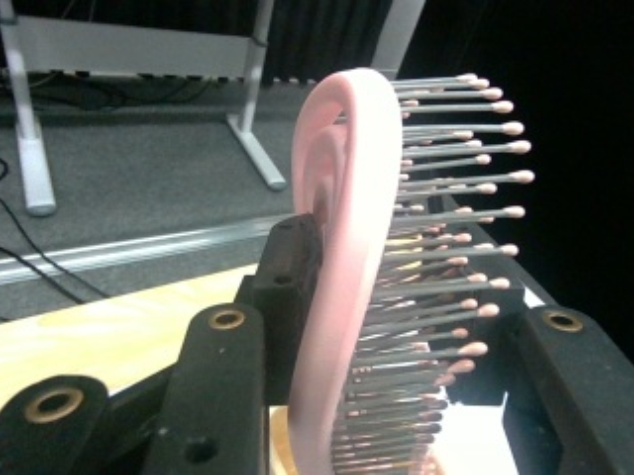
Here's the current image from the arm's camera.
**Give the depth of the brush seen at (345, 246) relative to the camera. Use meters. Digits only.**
0.063

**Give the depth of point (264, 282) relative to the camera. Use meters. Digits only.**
0.082

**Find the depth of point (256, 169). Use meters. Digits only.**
1.654

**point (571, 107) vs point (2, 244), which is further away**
point (2, 244)

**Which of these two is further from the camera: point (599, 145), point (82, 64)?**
point (82, 64)

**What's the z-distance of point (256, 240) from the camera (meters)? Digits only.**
1.378

